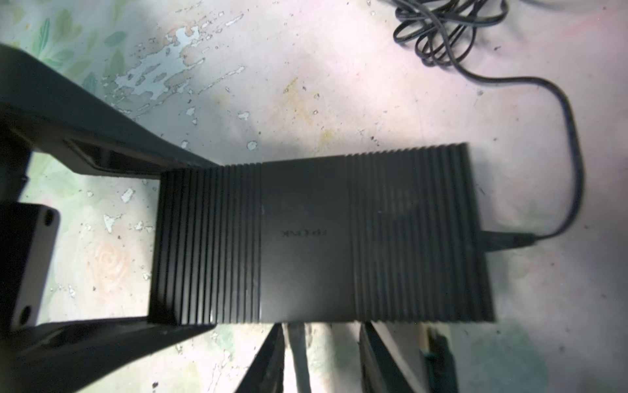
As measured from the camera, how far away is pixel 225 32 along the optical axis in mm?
177

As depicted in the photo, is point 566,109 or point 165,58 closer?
point 566,109

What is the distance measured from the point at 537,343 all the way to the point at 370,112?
133 mm

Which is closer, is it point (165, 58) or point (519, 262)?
point (519, 262)

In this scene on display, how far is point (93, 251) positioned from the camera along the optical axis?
0.560ft

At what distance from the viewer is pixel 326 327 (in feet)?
0.39

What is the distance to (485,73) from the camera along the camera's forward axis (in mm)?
123

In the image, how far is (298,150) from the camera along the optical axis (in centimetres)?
14.3

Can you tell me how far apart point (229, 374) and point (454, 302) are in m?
0.13

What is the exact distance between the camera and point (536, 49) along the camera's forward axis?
0.12 m

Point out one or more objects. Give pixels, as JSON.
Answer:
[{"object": "grey cable", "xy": [298, 350]}]

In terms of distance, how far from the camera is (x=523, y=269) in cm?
10.3

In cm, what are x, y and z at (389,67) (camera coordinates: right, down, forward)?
(4.3, -8.0, 13.8)

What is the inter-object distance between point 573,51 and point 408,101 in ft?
0.27

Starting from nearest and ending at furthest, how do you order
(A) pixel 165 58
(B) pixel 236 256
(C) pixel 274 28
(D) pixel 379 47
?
(B) pixel 236 256 → (D) pixel 379 47 → (C) pixel 274 28 → (A) pixel 165 58

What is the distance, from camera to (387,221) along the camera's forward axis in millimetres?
91

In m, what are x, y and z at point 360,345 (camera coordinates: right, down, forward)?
(0.018, 0.059, 0.099)

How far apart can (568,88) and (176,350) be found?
259 mm
